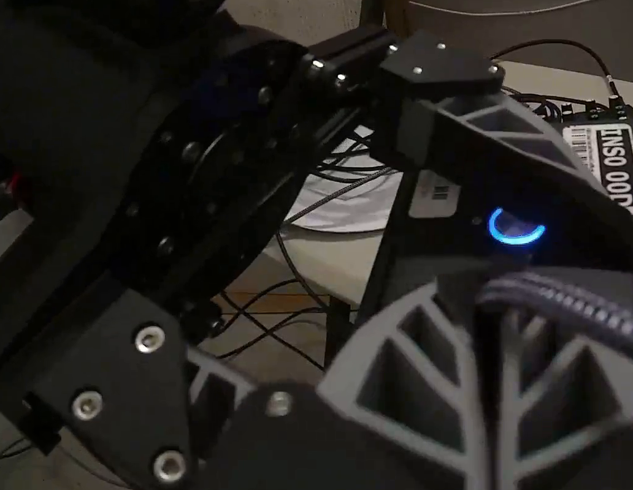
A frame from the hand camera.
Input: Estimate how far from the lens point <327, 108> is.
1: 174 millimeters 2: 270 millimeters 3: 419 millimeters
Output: 1
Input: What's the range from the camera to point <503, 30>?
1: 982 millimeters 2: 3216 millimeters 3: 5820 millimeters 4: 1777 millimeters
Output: 1
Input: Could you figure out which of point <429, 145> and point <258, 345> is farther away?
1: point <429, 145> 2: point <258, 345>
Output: 2
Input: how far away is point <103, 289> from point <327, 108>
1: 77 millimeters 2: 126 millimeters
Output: 1
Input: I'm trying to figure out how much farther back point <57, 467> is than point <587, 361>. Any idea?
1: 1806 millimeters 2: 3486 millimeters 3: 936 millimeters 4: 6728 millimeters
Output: 3
